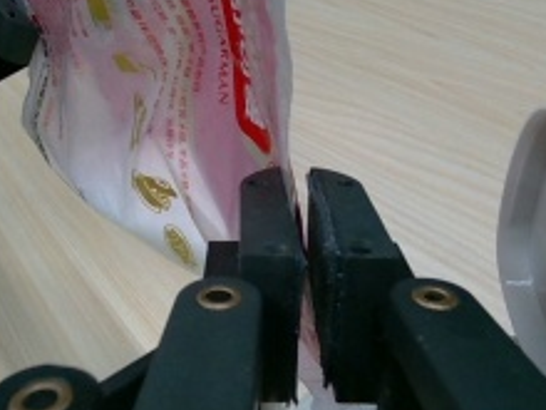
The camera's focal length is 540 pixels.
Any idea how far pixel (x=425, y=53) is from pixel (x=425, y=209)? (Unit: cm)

They're about 17.6cm apart.

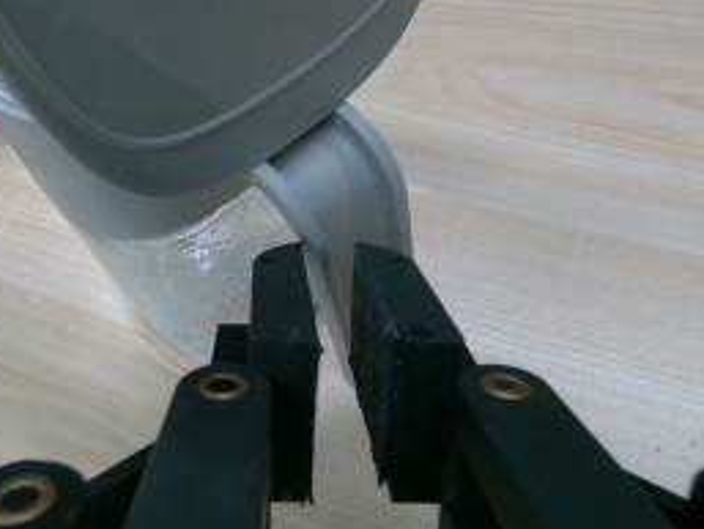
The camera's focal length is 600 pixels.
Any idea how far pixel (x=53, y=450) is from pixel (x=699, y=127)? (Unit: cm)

They're about 24.1cm apart.

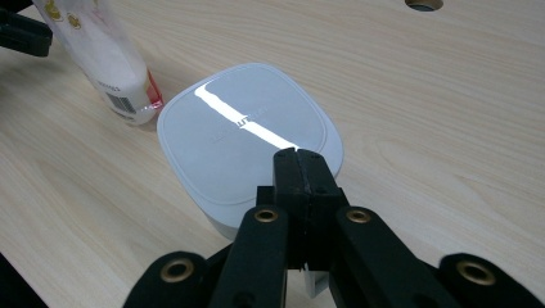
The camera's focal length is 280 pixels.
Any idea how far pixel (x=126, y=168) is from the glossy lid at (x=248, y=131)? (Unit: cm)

They're about 18.1cm apart.

